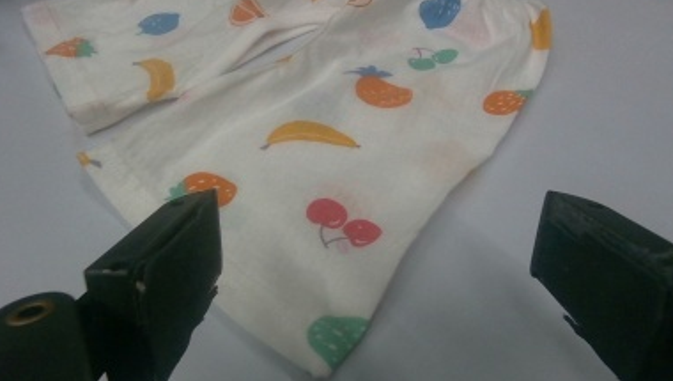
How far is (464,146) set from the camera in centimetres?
19.6

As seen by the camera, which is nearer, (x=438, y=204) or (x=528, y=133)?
(x=438, y=204)

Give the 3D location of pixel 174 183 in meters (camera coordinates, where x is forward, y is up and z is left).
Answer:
(0.182, 0.003, 0.077)

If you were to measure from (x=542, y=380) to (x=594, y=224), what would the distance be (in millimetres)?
82

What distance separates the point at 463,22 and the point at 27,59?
28.6 cm

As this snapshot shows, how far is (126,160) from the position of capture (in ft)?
0.628

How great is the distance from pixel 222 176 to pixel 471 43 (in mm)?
182

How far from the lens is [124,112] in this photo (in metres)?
0.214

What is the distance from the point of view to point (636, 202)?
0.571 ft

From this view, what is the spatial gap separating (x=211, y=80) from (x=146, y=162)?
0.222 feet

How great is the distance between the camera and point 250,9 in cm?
28.0

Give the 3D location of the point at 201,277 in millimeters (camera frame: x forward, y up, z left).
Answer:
(82, -19, 29)

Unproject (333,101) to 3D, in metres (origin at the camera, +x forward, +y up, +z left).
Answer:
(0.217, 0.050, 0.001)

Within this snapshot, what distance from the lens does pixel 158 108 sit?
21.5 cm

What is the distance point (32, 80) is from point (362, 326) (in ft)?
0.803

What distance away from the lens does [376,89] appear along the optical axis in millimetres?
222

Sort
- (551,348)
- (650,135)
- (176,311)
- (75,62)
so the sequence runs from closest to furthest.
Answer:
(176,311) < (551,348) < (650,135) < (75,62)

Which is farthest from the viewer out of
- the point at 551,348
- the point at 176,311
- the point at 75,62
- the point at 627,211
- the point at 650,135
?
the point at 75,62

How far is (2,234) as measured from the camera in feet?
0.542

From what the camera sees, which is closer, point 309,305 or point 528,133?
point 309,305

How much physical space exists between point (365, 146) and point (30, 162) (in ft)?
0.553

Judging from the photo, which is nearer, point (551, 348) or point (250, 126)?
point (551, 348)

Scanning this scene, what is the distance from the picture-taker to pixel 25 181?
0.183 meters
